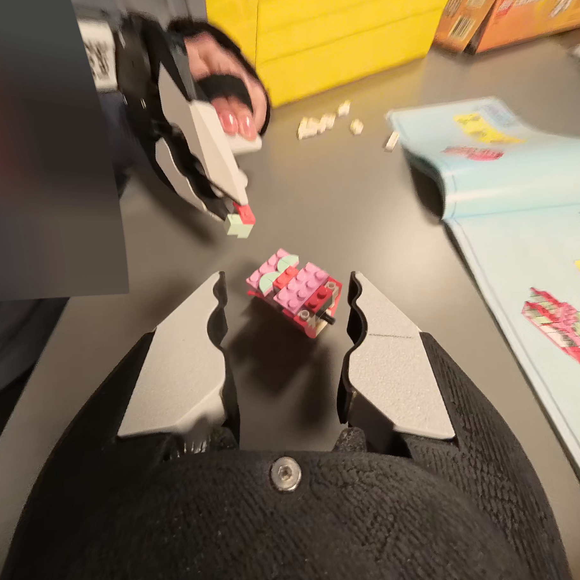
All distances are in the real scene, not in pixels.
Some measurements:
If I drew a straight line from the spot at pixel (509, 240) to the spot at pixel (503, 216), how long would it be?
Around 2.5 cm, point to point.
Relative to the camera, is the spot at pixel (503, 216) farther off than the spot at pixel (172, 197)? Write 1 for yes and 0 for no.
0
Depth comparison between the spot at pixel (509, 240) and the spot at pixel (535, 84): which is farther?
Looks like the spot at pixel (535, 84).
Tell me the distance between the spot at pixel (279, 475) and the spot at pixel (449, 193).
About 23.1 cm.
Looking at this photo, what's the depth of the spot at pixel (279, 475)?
Its depth is about 5.1 cm.
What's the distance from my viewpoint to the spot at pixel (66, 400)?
16.3 cm, roughly.
